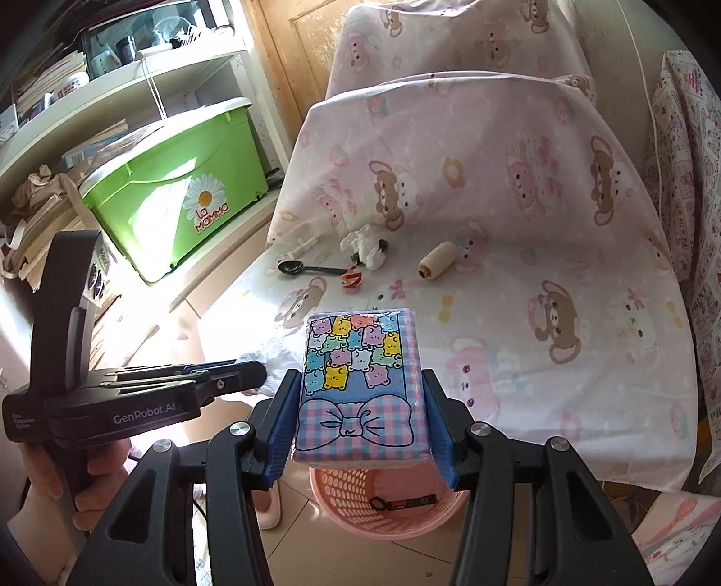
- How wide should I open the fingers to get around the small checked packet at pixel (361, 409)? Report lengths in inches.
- I'd put it at 1.9 inches.
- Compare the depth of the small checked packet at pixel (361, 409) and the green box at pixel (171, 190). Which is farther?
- Farther: the green box
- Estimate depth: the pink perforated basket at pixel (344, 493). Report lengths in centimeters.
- Close to 39.2 centimeters.
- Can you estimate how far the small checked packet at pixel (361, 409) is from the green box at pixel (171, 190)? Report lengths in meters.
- Around 0.559 meters, point to point.
